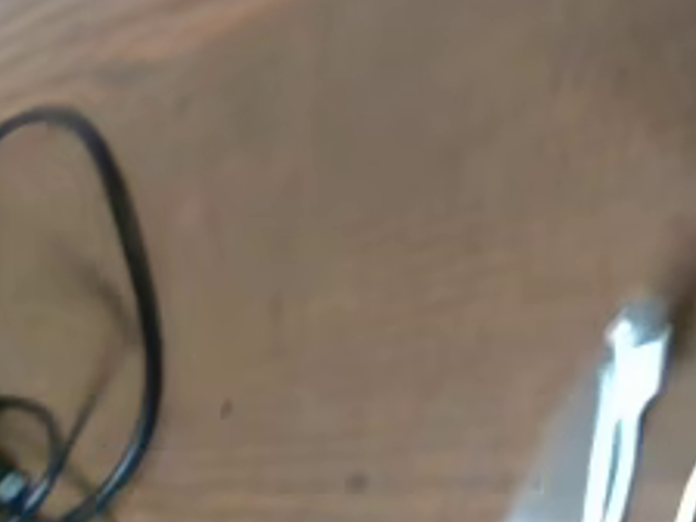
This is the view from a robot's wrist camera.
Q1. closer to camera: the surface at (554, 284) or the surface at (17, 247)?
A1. The closer one is the surface at (554, 284).

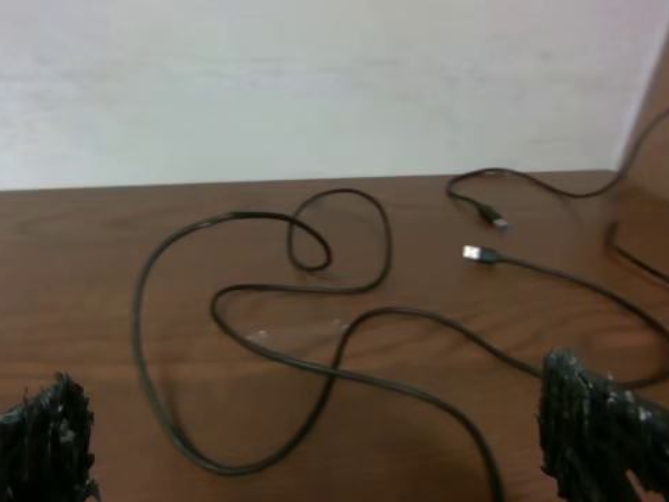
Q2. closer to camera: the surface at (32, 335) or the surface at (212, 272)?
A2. The closer one is the surface at (32, 335).

